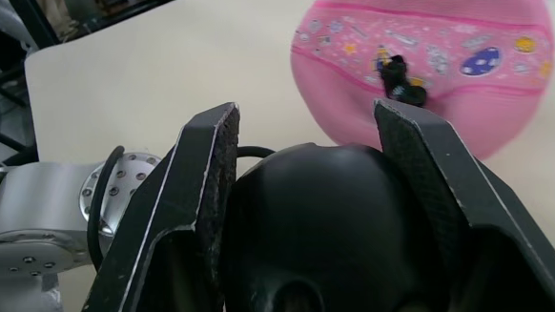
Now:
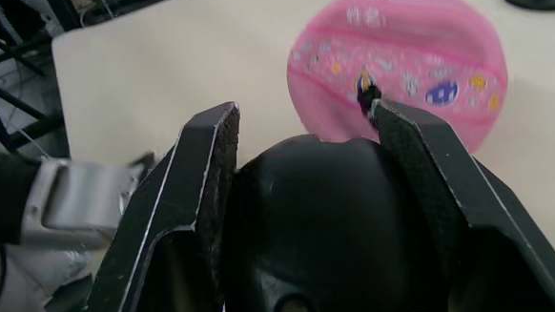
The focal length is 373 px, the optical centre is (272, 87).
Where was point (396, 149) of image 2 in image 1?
on the gripper
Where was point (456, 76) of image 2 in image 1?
[495, 43]
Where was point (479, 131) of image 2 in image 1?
[529, 102]
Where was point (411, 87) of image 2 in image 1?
[439, 61]
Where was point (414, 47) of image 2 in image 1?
[439, 16]
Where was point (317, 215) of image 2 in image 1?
on the gripper
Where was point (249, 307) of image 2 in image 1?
on the gripper
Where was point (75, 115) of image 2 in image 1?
[52, 133]
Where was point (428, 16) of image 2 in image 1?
out of view
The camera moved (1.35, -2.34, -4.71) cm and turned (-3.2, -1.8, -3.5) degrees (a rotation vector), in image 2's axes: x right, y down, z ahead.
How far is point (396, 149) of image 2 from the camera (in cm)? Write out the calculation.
Match in image 1: it moves with the camera, so can't triangulate
Depth by eye ≈ 8.1 cm
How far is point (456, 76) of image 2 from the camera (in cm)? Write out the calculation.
Match in image 1: (495, 43)
Lens distortion: small
Without the rotation = (495, 43) rotated by (3.2, 1.8, 3.5) degrees = (516, 35)
Parallax in x = 516 − 456 = 60 px
Pixels from centre = 516 − 272 = 244 px
Depth = (focal length × move right − pixels from centre × move ahead) ÷ parallax = (373 × 1.35 − 244 × (-4.71)) ÷ 60 = (503.55 − (-1149.24)) ÷ 60 = 1652.79 ÷ 60 = 27.5 cm
